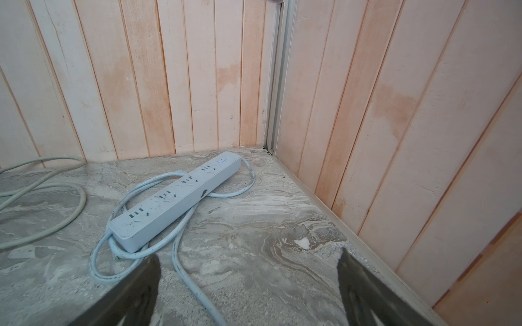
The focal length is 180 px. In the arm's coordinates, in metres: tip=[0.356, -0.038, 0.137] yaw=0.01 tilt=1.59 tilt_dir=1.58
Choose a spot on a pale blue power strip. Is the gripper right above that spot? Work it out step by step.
Pale blue power strip: pixel (174, 197)
Where the gripper would land: below the picture
Error right in the picture ~ -0.110 m
Error up in the picture ~ 0.152 m
Picture right, in the arm's axes = (cos(yaw), sin(yaw)) = (cos(0.01), sin(0.01)) = (1.000, 0.010)
Picture up, in the arm's axes = (-sin(yaw), cos(yaw)) = (-0.010, 1.000)
Move = error right * picture right + error up * picture up = -0.110 * (1.000, 0.010) + 0.152 * (-0.010, 1.000) = (-0.112, 0.151) m
Goal = tip + move = (0.356, -0.038) + (-0.112, 0.151) = (0.244, 0.113) m
Distance to move = sqrt((-0.112)**2 + 0.151**2) = 0.188 m
Lined up (within 0.02 m)? 0.188 >= 0.02, so no
